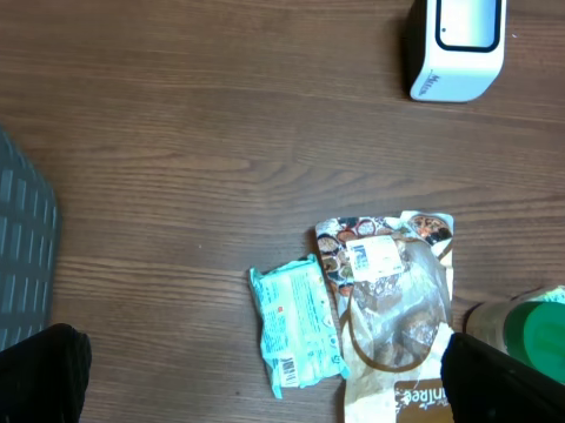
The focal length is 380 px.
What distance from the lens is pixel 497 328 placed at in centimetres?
35.6

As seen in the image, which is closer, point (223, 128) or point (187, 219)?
point (187, 219)

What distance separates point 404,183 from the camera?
1.449 feet

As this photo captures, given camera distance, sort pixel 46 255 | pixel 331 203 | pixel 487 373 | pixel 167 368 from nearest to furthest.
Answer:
pixel 487 373, pixel 46 255, pixel 167 368, pixel 331 203

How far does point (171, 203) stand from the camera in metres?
0.401

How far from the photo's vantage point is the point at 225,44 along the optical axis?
459mm

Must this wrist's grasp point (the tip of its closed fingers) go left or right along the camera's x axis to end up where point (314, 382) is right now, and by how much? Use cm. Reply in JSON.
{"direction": "right", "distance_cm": 3.6}

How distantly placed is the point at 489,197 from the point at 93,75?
0.476m

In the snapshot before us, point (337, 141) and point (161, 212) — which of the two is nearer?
point (161, 212)

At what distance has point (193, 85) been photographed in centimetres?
44.0

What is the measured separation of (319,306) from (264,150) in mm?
180

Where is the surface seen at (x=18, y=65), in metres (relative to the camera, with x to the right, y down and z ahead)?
(-0.303, -0.168, 0.418)

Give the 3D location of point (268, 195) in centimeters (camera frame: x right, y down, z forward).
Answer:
(-1.5, -1.7, 41.7)

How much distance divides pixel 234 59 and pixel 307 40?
0.311ft

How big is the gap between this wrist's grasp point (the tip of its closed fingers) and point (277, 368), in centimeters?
28.3

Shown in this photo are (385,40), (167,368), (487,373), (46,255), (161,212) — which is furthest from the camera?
(385,40)

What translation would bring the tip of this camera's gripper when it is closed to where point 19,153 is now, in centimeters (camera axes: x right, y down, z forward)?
(-19.2, -7.8, 18.1)

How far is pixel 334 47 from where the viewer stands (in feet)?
1.564

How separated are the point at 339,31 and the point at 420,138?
0.169 m

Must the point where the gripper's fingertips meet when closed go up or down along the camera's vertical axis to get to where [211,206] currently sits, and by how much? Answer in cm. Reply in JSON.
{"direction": "up", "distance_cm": 4.0}

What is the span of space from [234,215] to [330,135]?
14.5cm

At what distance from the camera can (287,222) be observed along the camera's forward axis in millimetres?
412

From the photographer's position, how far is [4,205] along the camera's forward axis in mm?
246

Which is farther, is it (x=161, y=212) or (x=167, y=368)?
(x=161, y=212)

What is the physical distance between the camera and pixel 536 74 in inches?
19.86

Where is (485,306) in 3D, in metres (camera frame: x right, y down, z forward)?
(0.209, 0.098, 0.403)

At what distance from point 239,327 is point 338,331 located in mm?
98
